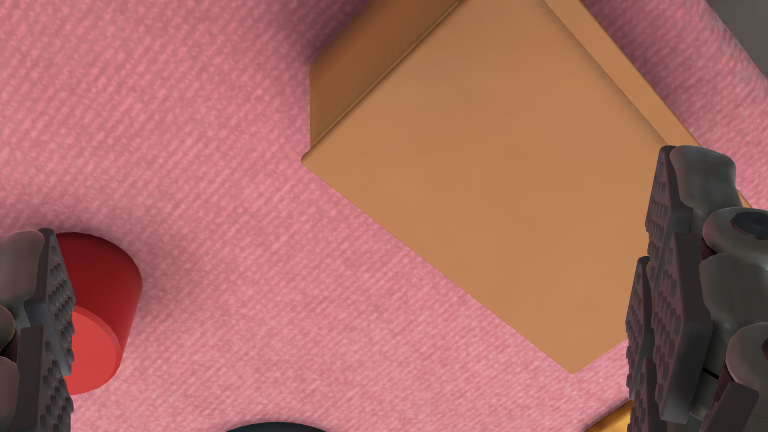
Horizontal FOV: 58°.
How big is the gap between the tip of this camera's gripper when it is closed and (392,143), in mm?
95

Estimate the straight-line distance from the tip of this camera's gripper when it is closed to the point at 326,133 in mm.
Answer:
94

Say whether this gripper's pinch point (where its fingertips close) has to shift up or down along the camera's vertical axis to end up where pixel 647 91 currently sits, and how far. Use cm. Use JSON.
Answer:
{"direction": "up", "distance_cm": 4.8}

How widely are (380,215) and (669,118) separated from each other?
0.104 meters

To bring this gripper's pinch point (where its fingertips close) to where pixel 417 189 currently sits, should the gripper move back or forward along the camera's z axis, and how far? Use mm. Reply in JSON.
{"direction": "forward", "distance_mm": 100}

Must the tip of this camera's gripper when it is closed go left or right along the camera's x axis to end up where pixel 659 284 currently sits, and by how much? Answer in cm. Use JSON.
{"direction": "right", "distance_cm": 5.4}

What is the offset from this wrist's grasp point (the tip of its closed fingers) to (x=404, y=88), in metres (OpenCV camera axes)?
(0.013, -0.048, 0.078)

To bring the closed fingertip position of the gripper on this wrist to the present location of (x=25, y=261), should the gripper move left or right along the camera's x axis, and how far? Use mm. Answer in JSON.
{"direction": "left", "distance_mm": 60}

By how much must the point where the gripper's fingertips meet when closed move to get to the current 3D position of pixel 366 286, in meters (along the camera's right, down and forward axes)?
(-0.003, 0.031, 0.231)

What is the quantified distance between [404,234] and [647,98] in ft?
0.311

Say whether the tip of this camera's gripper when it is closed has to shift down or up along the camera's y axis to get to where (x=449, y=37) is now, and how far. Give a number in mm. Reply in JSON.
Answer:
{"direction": "up", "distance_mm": 63}

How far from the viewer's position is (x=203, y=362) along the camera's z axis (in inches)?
15.58

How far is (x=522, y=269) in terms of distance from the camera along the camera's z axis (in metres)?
0.270

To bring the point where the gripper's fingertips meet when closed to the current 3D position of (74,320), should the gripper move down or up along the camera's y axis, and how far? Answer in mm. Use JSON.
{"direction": "down", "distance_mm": 38}

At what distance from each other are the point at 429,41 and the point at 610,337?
0.509 feet

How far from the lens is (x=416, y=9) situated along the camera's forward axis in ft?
0.780

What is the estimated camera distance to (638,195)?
0.256m

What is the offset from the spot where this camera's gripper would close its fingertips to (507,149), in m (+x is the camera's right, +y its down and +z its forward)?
(0.048, -0.030, 0.094)

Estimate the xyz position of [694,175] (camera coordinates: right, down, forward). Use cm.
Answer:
(5.5, -0.7, 12.3)

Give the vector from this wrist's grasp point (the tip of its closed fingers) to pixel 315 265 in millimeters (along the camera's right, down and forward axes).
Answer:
(-30, 18, 220)
